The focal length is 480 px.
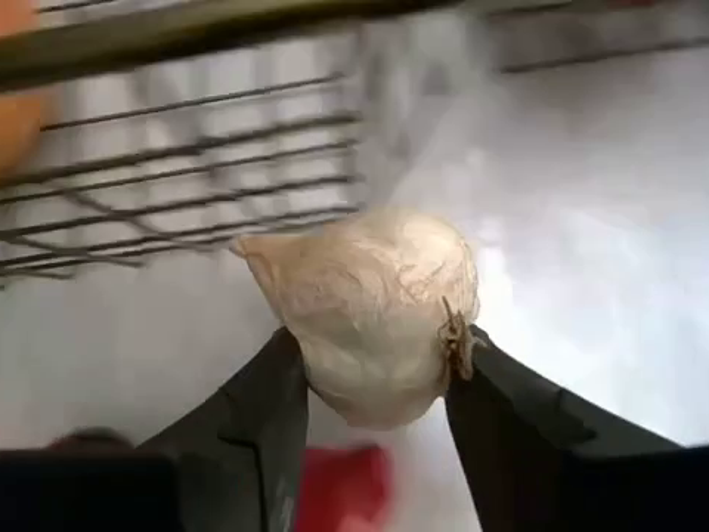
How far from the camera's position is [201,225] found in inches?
6.82

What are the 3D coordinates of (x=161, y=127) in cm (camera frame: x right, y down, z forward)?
(-7.6, -5.4, 18.4)

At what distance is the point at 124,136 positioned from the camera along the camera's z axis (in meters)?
0.184

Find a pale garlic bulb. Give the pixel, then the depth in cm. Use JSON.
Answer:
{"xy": [368, 312], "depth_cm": 9.0}

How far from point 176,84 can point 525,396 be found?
0.585ft

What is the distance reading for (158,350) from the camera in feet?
0.528

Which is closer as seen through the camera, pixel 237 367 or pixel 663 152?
pixel 237 367

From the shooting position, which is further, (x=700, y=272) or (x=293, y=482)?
(x=700, y=272)

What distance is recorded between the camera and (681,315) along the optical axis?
6.41 inches

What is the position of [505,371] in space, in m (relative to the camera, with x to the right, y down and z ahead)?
(0.025, 0.018, 0.082)

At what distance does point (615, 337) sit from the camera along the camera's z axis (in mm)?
161

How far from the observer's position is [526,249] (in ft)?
0.558

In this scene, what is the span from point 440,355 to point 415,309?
0.011 meters

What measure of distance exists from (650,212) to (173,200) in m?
0.172

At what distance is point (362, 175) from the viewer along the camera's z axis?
17.9 centimetres

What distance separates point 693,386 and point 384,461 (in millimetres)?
105

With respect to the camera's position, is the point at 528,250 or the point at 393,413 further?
the point at 528,250

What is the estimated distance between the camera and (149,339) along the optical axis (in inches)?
6.38
